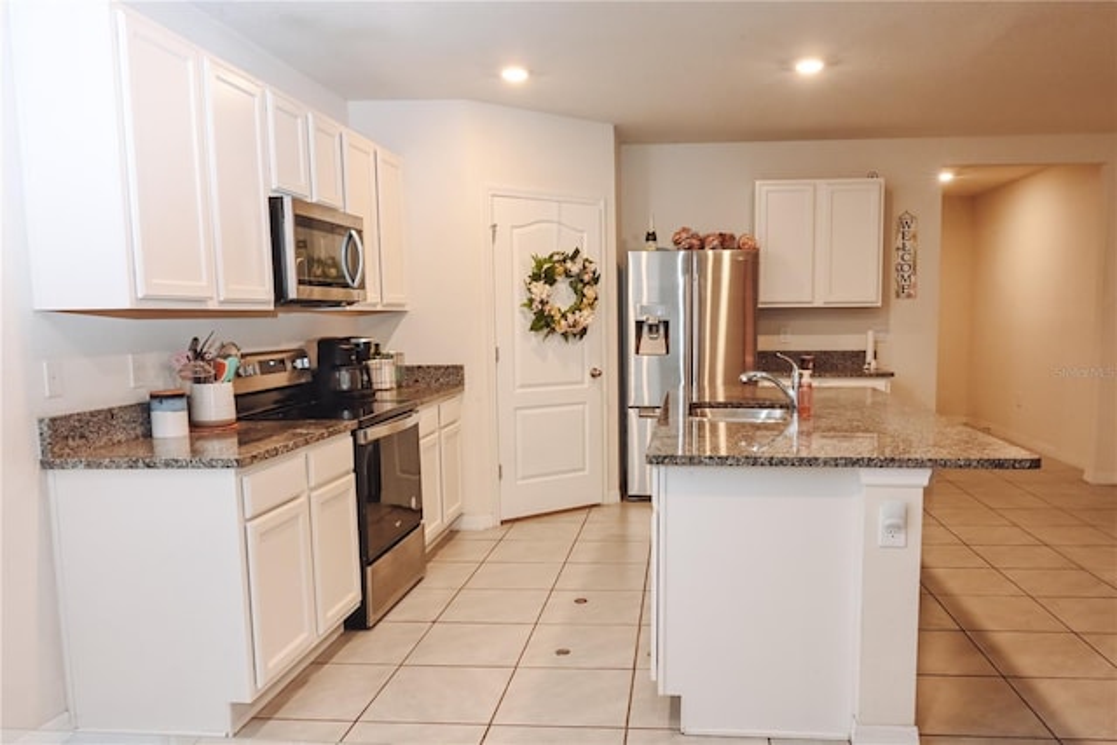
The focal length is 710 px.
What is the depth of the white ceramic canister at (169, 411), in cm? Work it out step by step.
Endpoints: (169, 389), (169, 439)
Real span ≈ 16.8 cm
Apparent span = 439 − 389 = 50 px
Depth = focal length × real span / apparent span = 710 × 16.8 / 50 = 238.6 cm
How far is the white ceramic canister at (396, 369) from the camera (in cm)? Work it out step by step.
Endpoints: (391, 351), (399, 386)
Real span ≈ 20.4 cm
Apparent span = √((399 − 391)² + (386 − 351)²) = 36 px
Depth = focal length × real span / apparent span = 710 × 20.4 / 36 = 402.3 cm
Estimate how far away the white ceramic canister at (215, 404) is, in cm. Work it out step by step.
Endpoints: (189, 404), (236, 404)
Real span ≈ 16.8 cm
Apparent span = 236 − 189 = 47 px
Depth = focal length × real span / apparent span = 710 × 16.8 / 47 = 253.8 cm
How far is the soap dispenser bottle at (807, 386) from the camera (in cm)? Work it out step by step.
Endpoints: (807, 354), (805, 418)
Real span ≈ 24.1 cm
Apparent span = √((807 − 805)² + (418 − 354)²) = 64 px
Depth = focal length × real span / apparent span = 710 × 24.1 / 64 = 267.4 cm
